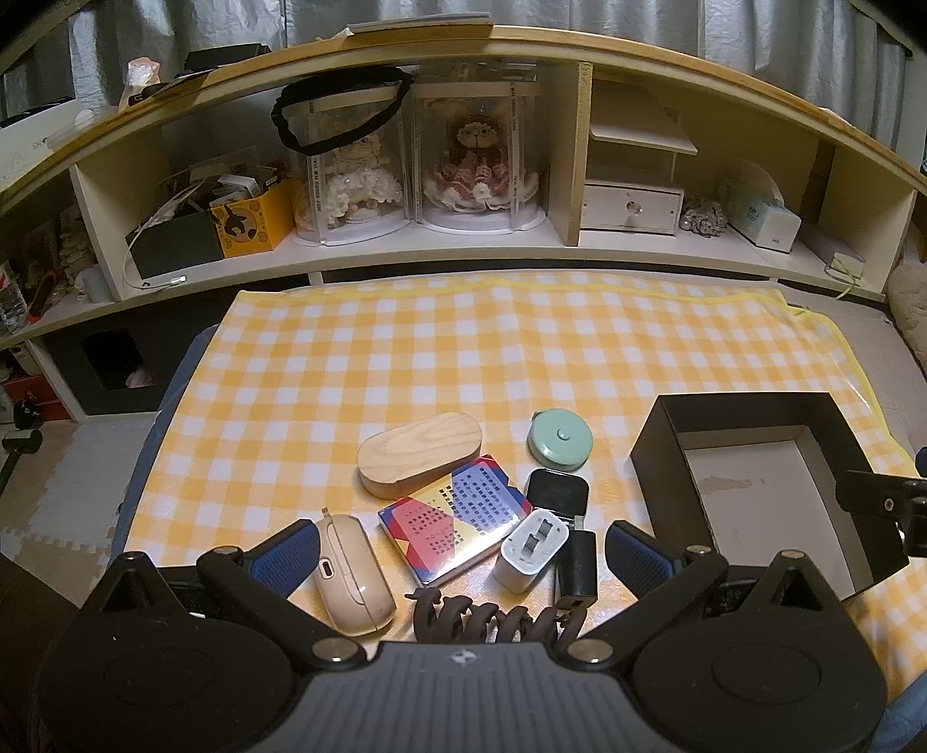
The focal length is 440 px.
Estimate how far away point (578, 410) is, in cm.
35.1
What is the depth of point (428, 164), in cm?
53.7
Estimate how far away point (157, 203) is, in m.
0.557
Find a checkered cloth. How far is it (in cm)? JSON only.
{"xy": [405, 359], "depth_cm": 38.3}
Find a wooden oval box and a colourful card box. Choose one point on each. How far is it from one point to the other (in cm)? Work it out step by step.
Wooden oval box: pixel (419, 454), depth ≈ 29.8 cm
Colourful card box: pixel (455, 524), depth ≈ 27.1 cm
Offset across the image ≈ 5.0 cm
Depth offset = 29.8 - 27.1 = 2.7 cm
Distance = sqrt(offset across the image^2 + depth offset^2) = sqrt(5.0^2 + 2.7^2) = 5.7 cm
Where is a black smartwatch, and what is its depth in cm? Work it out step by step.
Pixel: (557, 493)
Opposite edges: (526, 488), (587, 504)
Size in pixels = sqrt((587 - 526)^2 + (504 - 488)^2) = 63 px
Physical size ≈ 4.4 cm
Depth = focal length * physical size / size in pixels = 440 * 4.4 / 63 = 30.7 cm
